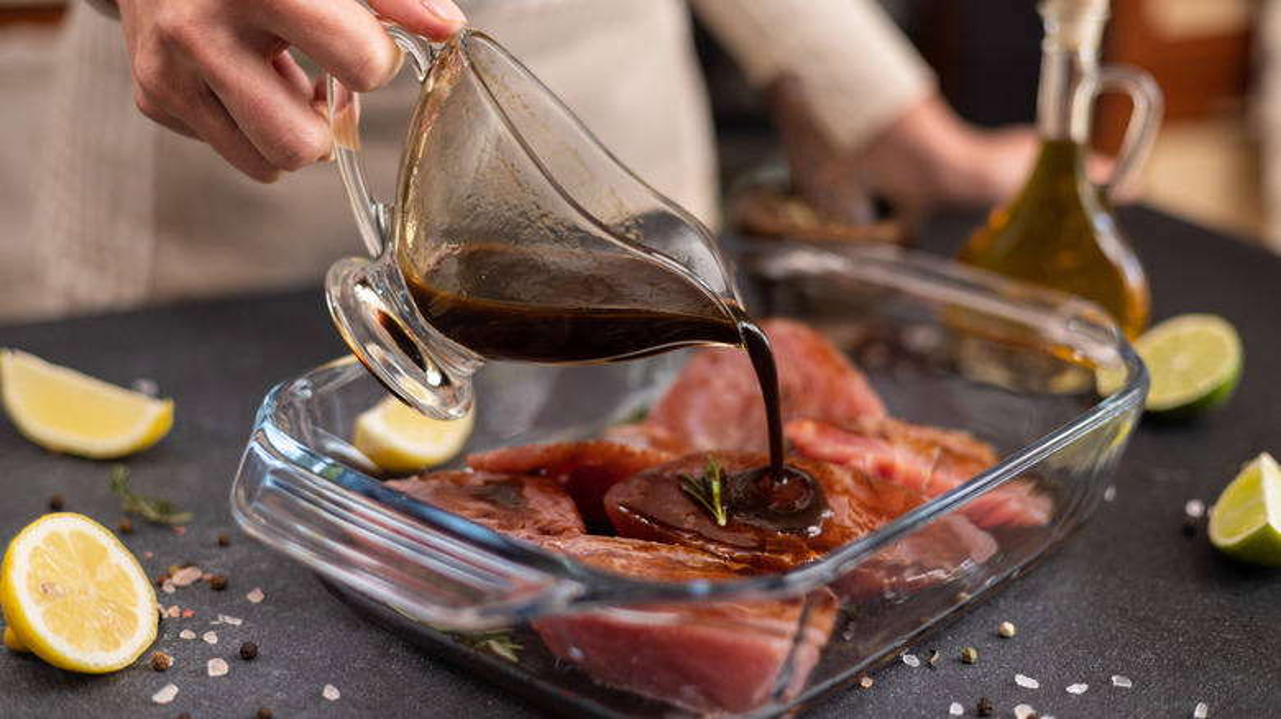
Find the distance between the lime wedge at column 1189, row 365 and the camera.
about 36.3in
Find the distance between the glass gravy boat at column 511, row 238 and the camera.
about 27.6in
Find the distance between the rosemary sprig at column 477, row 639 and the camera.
about 26.6in
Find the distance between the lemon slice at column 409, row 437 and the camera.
about 31.7in
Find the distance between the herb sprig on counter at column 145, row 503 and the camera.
about 32.1in
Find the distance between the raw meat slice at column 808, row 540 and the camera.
about 27.5in
